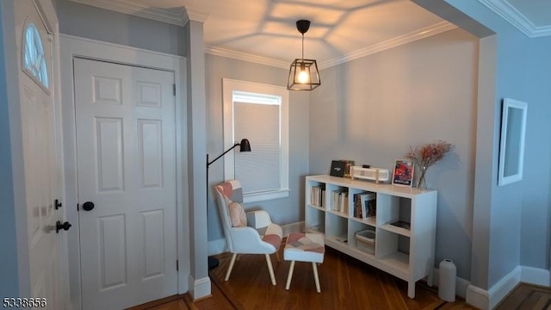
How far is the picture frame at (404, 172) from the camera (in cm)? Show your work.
Edge pixels: (403, 159), (403, 185)
Real size: about 26.7 cm
Apparent size = 185 - 159 = 26 px
Focal length: about 270 px
Depth = focal length * real size / apparent size = 270 * 26.7 / 26 = 277.3 cm
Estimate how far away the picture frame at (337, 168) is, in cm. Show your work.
Edge pixels: (337, 160), (337, 177)
Real size: about 21.1 cm
Apparent size = 177 - 160 = 17 px
Depth = focal length * real size / apparent size = 270 * 21.1 / 17 = 335.1 cm
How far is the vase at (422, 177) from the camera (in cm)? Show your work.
Edge pixels: (423, 166), (421, 189)
Real size: about 22.1 cm
Apparent size = sqrt((423 - 421)^2 + (189 - 166)^2) = 23 px
Depth = focal length * real size / apparent size = 270 * 22.1 / 23 = 259.4 cm
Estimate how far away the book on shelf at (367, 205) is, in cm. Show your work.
Edge pixels: (368, 192), (369, 217)
Real size: about 26.1 cm
Apparent size = sqrt((369 - 368)^2 + (217 - 192)^2) = 25 px
Depth = focal length * real size / apparent size = 270 * 26.1 / 25 = 281.9 cm
